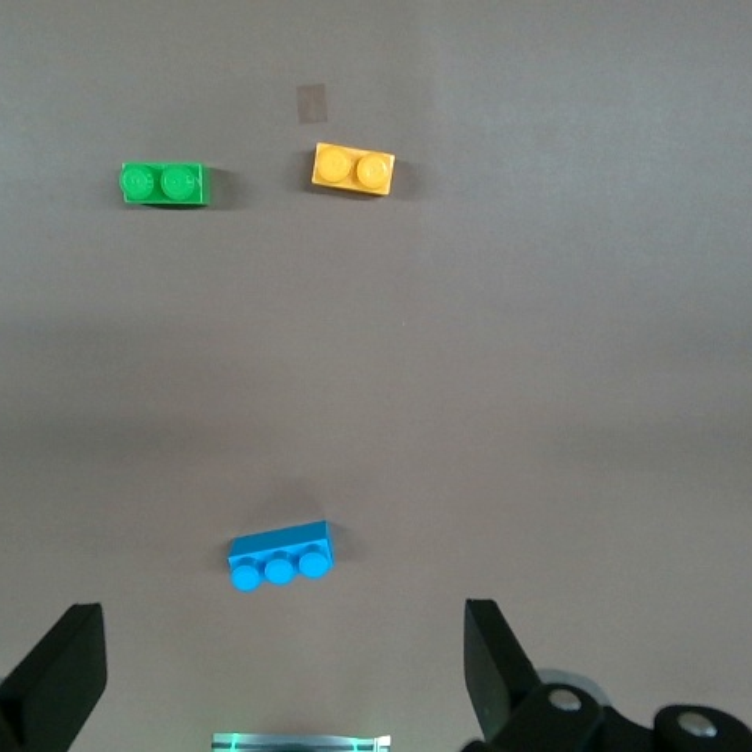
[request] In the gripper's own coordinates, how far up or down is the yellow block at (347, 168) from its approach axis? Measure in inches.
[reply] 7.9 in up
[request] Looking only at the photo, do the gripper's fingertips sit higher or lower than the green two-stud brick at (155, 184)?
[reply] lower
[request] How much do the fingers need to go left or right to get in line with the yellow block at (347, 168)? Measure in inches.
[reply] 1.0 in to the right
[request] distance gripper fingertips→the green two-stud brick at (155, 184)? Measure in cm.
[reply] roughly 39.9 cm
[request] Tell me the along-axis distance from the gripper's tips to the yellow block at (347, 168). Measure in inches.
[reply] roughly 12.7 in
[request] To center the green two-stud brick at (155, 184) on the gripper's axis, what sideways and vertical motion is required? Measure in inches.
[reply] 4.9 in to the left; 7.5 in up
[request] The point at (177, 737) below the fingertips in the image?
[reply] yes
